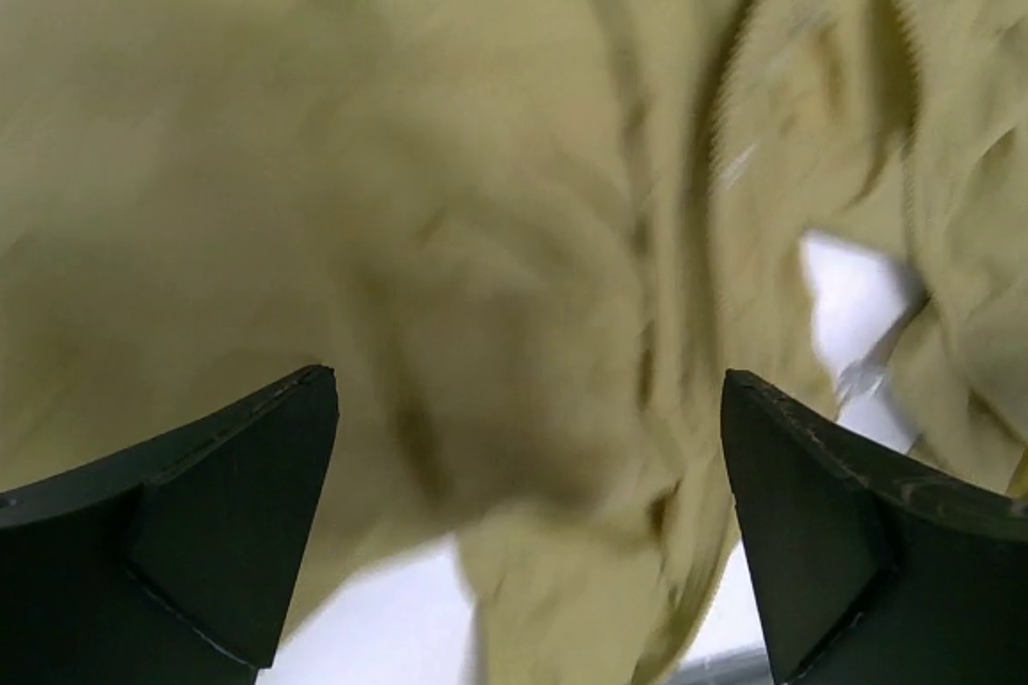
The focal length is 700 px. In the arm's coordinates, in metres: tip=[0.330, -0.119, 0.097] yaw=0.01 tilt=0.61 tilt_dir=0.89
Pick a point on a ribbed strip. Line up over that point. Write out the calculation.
Ribbed strip: pixel (715, 104)
Spot straight below the gripper: (429, 261)
Error right in the image: about 0.090 m
Error up in the image: about 0.044 m
Image right, in the arm's axes = (cos(yaw), sin(yaw)) = (cos(0.01), sin(0.01)) = (1.000, 0.010)
Image up, in the arm's axes = (-sin(yaw), cos(yaw)) = (-0.010, 1.000)
Move = error right * image right + error up * image up = 0.090 * (1.000, 0.010) + 0.044 * (-0.010, 1.000) = (0.090, 0.045) m
New position = tip + move = (0.330, -0.119) + (0.090, 0.045) = (0.420, -0.074) m
Length of the move = sqrt(0.090^2 + 0.045^2) = 0.101 m
Lined up before the move (within 0.02 m)? 0.101 >= 0.02, so no
